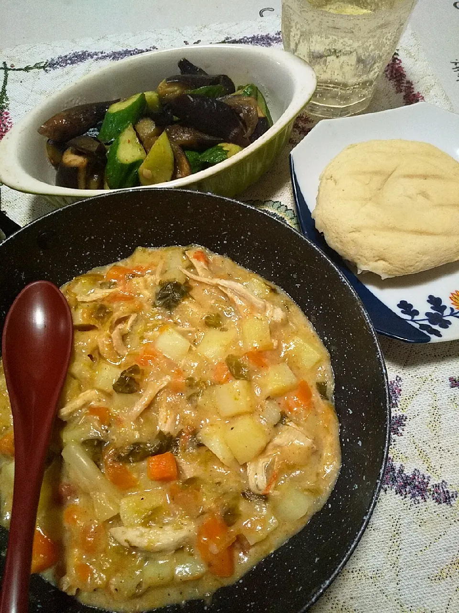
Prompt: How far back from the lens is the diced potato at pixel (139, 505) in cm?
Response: The camera is 31 cm from the diced potato at pixel (139, 505).

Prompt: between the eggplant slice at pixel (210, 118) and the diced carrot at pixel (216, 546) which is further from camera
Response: It would be the eggplant slice.

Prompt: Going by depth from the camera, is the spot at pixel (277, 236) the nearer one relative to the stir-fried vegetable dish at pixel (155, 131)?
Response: yes

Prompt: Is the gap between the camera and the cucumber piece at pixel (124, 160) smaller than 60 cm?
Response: yes

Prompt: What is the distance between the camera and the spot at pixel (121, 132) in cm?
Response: 41 cm or so.

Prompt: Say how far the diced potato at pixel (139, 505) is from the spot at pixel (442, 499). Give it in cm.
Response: I get 17 cm.

